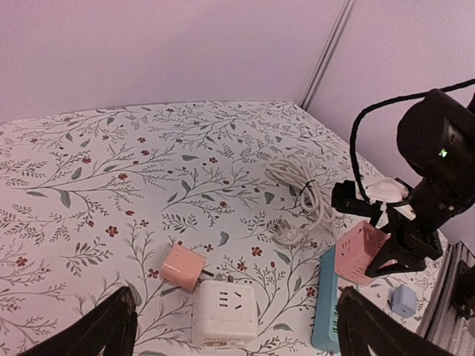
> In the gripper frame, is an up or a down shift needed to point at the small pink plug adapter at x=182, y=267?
Down.
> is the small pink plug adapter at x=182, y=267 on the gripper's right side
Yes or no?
No.
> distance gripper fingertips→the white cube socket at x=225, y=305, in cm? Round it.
14 cm.
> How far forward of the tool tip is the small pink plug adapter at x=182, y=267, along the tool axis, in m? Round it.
0.13 m.
